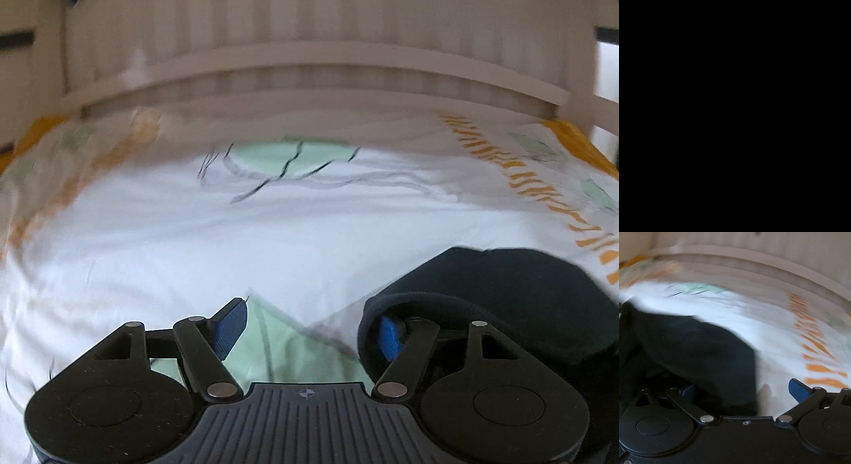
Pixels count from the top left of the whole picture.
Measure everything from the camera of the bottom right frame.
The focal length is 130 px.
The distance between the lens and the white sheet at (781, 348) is 23.6 cm.
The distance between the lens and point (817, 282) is 59.8 cm.
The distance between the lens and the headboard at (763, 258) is 63.8 cm.
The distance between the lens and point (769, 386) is 16.8 cm.
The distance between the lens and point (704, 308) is 28.0 cm.
